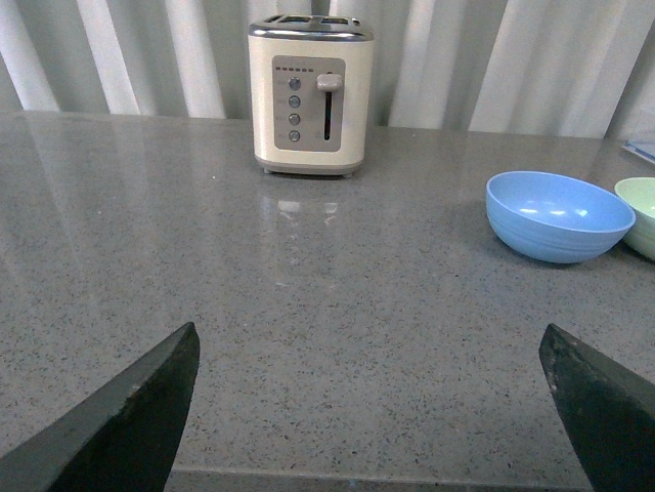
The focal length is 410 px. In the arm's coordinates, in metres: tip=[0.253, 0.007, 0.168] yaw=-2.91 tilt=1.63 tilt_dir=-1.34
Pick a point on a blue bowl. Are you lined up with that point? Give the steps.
Blue bowl: at (567, 233)
Where the gripper would land if it went straight down: below the image
Error right in the image ≈ 0.199 m
Error up in the image ≈ 0.236 m
Image right, in the arm's axes = (cos(yaw), sin(yaw)) = (cos(-2.91), sin(-2.91)) = (-0.973, -0.230)
Image up, in the arm's axes = (-sin(yaw), cos(yaw)) = (0.230, -0.973)
Move = error right * image right + error up * image up = 0.199 * (-0.973, -0.230) + 0.236 * (0.230, -0.973) = (-0.139, -0.275) m
Target = tip + move = (0.253, 0.007) + (-0.139, -0.275) = (0.114, -0.268) m
Length of the move = sqrt((-0.139)^2 + (-0.275)^2) = 0.308 m
Lined up (within 0.02 m)? 0.308 >= 0.02, so no
